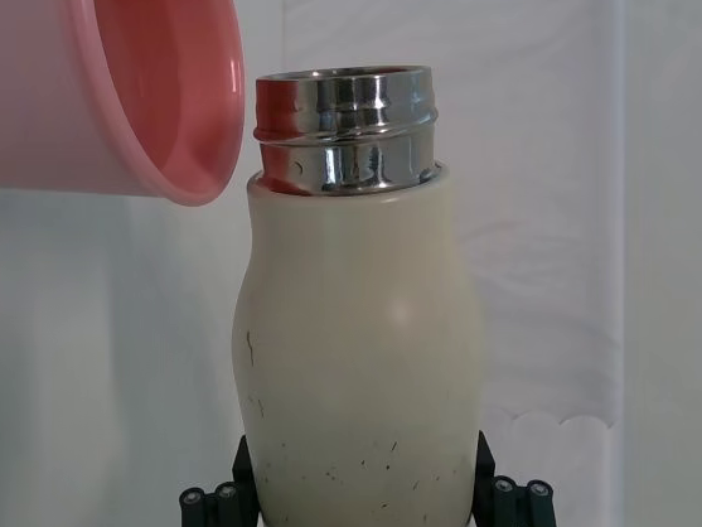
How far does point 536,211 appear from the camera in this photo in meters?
0.423

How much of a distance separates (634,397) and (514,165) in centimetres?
22.7

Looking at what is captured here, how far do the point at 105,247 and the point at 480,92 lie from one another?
1.119ft

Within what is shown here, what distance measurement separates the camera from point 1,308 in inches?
6.04

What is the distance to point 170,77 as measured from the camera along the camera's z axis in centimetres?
13.2

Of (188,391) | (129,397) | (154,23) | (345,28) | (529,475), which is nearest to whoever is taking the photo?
(154,23)

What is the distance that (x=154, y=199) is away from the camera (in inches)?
9.76

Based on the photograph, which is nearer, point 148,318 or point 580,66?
point 148,318

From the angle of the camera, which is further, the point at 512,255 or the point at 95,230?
the point at 512,255

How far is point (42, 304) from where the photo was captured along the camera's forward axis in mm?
171

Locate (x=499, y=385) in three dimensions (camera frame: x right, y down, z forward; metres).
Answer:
(0.127, 0.104, 0.421)

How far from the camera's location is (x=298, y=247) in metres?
0.106

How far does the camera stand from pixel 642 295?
43.0 cm

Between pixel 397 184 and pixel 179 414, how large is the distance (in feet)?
0.720

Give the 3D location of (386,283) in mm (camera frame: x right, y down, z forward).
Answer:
(7, 4, 105)

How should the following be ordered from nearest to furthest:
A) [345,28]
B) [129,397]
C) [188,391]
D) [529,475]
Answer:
[129,397]
[188,391]
[529,475]
[345,28]

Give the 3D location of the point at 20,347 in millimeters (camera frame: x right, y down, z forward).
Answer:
(-109, 28, 160)

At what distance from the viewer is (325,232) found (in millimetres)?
103

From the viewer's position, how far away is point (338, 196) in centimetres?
10.2

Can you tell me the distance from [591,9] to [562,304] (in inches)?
9.64

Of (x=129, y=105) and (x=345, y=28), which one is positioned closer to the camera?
(x=129, y=105)

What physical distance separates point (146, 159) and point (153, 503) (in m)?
0.211

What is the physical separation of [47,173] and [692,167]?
1.604 ft
